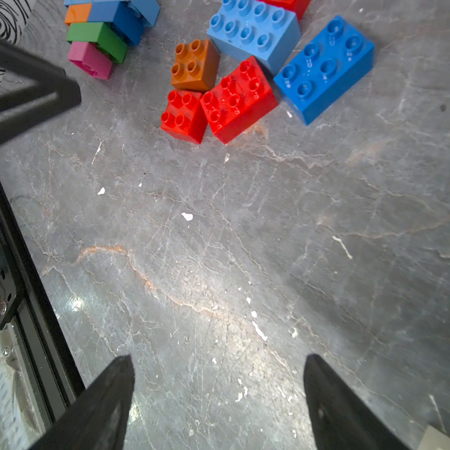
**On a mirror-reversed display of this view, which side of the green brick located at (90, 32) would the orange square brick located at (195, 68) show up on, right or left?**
left

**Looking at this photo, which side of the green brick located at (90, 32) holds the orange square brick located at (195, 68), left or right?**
right

